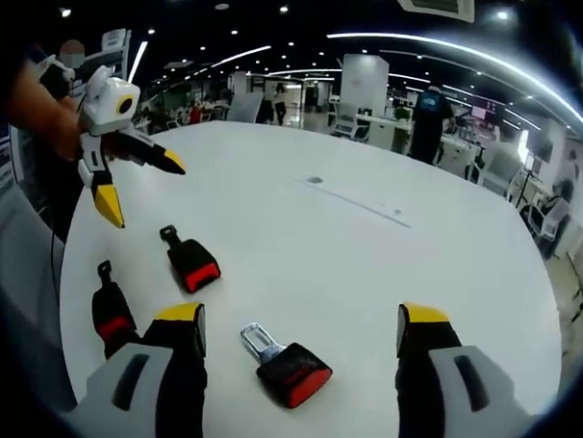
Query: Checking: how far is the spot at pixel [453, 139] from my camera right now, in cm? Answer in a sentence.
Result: The depth of the spot at pixel [453, 139] is 215.6 cm.
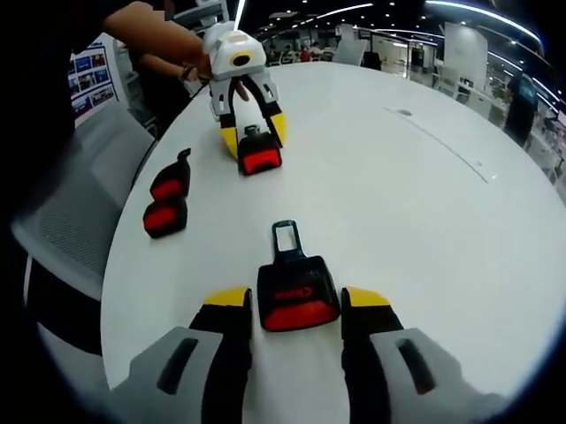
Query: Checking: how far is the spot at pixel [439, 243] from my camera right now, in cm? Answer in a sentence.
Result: The depth of the spot at pixel [439, 243] is 13.3 cm.
